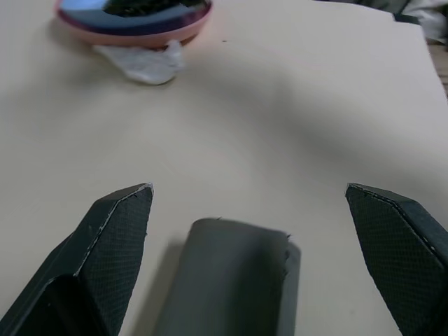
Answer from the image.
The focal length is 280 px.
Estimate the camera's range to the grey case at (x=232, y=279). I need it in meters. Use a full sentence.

The distance from the camera to the grey case at (x=232, y=279) is 0.126 meters.

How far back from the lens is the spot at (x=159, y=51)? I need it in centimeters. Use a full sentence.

The distance between the lens and the spot at (x=159, y=51) is 30.3 centimeters.

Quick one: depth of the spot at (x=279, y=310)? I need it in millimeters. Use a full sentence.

Measured from the camera, the spot at (x=279, y=310) is 117 millimeters away.

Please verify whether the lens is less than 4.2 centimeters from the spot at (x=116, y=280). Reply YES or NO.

NO

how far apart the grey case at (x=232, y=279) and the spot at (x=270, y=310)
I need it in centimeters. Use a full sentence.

The direct distance between the grey case at (x=232, y=279) and the spot at (x=270, y=310) works out to 2.1 centimeters.

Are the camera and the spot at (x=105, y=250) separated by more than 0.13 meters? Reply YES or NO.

NO

